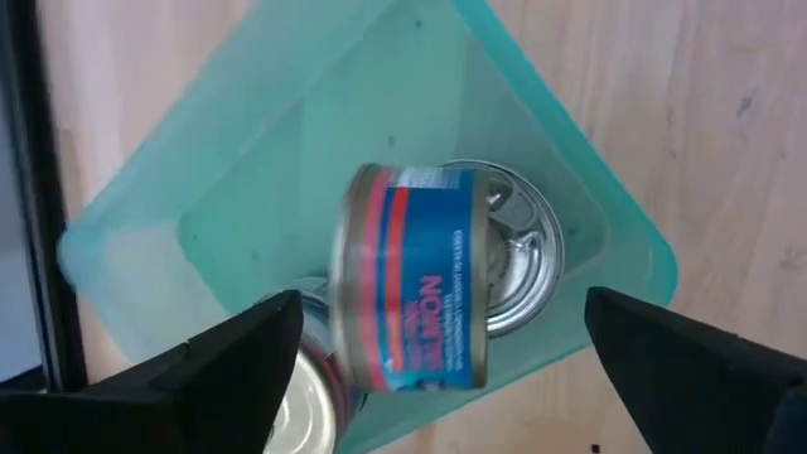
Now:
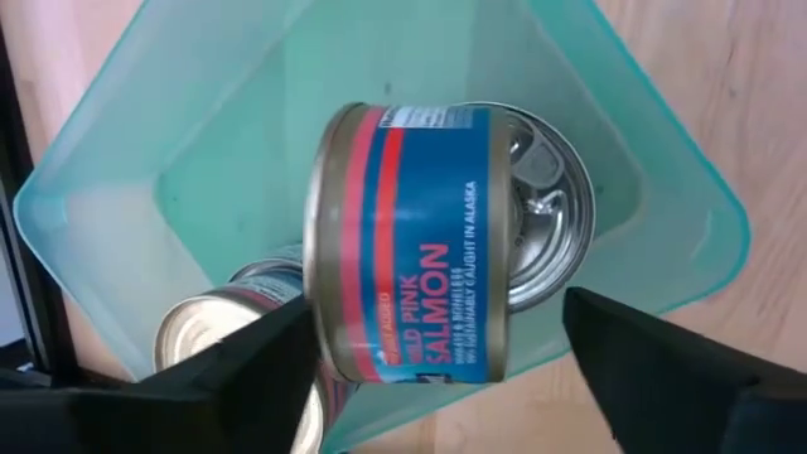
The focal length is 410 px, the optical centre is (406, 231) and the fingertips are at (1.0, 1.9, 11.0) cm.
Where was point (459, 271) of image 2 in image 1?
[451, 296]
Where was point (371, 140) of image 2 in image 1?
[383, 196]
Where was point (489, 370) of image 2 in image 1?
[474, 376]
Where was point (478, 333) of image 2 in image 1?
[464, 345]
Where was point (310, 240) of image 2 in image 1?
[340, 272]
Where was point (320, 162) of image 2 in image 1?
[346, 212]
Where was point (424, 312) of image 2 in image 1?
[423, 328]
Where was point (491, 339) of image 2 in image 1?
[474, 351]
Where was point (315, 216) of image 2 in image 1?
[344, 254]
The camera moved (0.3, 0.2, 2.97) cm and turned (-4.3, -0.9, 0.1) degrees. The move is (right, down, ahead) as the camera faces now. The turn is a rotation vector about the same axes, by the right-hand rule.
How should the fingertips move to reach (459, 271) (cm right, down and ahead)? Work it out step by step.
In image 1: (451, 296)
Lens distortion: small
With the camera's turn undone = (451, 296) rotated by (4.3, 0.9, -0.1) degrees = (457, 265)
Shift in y = 265 - 271 = -6 px, too small to triangulate
Depth by eye ≈ 8.7 cm
Right of the camera = (x - centre x) · depth / focal length = (459 - 406) · 8.7 / 410 = 1.1 cm
Down from the camera = (y - centre y) · depth / focal length = (271 - 231) · 8.7 / 410 = 0.8 cm
Offset = (right, down, depth) - fingertips = (1.1, 0.8, 8.7) - (1.0, 1.9, 11.0) = (0.1, -1.1, -2.3) cm
Between the fingers? maybe
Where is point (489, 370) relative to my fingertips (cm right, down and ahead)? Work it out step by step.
In image 1: (474, 376)
Lens distortion: small
With the camera's turn undone = (474, 376) rotated by (4.3, 0.9, -0.1) degrees = (479, 342)
Shift in y = 342 - 370 = -28 px
Pixels from centre = 342 - 231 = 111 px
Depth = (focal length · move down - pixels from centre · move ahead) / shift = (410 · 0.2 - 111 · 2.97) / (-28) = (82 - 329.67) / (-28) = -247.67 / (-28) = 8.8 cm
Right of the camera = (x - centre x) · depth / focal length = (489 - 406) · 8.8 / 410 = 1.8 cm
Down from the camera = (y - centre y) · depth / focal length = (370 - 231) · 8.8 / 410 = 3.0 cm
Offset = (right, down, depth) - fingertips = (1.8, 3.0, 8.8) - (1.0, 1.9, 11.0) = (0.8, 1.1, -2.2) cm
Between the fingers? yes
